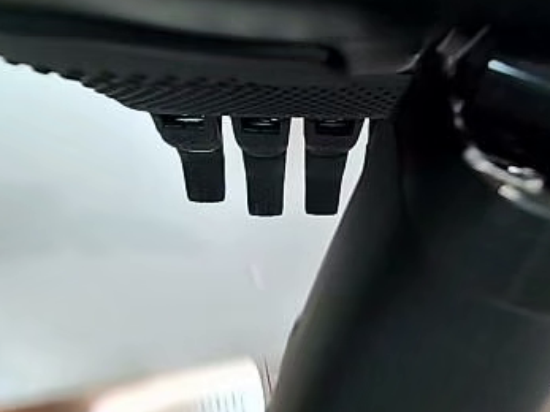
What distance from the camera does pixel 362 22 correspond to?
54 millimetres

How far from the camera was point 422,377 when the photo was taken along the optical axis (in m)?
0.063

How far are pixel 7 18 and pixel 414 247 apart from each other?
0.055m

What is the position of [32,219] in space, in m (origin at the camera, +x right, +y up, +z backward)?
(-0.192, -0.011, -0.395)

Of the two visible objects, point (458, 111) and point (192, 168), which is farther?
point (192, 168)

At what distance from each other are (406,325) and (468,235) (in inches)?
0.59

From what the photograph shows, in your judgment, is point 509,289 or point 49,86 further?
point 49,86

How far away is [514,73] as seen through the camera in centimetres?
5.3

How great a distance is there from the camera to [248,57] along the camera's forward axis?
0.197 feet

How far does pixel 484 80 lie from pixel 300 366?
0.050 meters

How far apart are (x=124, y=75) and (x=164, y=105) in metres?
0.017

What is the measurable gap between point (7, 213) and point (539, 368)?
0.423 m

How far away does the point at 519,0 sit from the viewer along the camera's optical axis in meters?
0.050

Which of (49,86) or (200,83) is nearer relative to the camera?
(200,83)

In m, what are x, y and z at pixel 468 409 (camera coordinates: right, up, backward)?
(0.026, -0.028, -0.064)

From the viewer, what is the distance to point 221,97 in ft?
0.255

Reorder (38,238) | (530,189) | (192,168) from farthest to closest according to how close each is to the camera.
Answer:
1. (38,238)
2. (192,168)
3. (530,189)

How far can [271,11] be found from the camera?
0.054 m

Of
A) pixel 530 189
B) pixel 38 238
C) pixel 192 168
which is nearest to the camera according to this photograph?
pixel 530 189

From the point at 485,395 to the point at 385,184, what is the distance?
31 millimetres

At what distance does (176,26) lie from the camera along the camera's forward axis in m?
0.056

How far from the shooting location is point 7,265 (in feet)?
1.292

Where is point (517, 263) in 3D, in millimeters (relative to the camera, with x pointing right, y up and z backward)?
(28, -7, -55)
